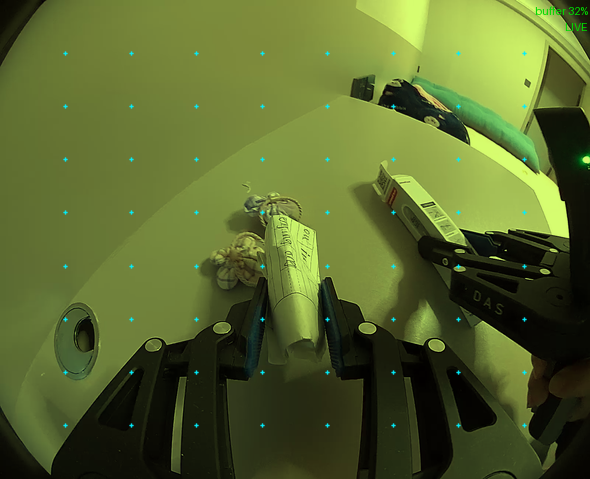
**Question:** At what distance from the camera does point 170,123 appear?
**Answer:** About 154 millimetres.

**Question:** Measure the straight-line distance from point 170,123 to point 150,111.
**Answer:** About 24 millimetres.

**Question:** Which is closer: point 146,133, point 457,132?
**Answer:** Point 146,133.

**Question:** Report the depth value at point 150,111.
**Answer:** About 131 millimetres.

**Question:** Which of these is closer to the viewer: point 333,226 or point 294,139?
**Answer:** Point 333,226.

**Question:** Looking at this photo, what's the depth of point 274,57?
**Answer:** About 210 millimetres.

